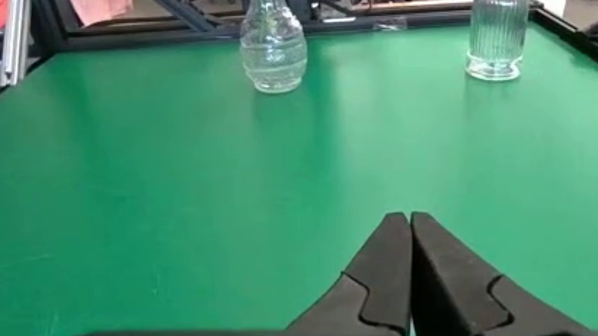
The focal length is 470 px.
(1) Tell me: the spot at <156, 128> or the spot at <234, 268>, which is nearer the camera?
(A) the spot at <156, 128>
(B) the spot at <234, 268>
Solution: B
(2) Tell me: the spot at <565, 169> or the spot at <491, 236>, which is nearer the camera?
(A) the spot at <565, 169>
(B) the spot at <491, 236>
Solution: B
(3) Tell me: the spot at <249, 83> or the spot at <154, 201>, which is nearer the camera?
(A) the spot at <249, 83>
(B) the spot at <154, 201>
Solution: B
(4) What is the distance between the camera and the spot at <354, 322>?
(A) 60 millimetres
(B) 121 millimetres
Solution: A
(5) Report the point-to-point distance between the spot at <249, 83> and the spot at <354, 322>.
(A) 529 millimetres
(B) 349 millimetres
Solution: A
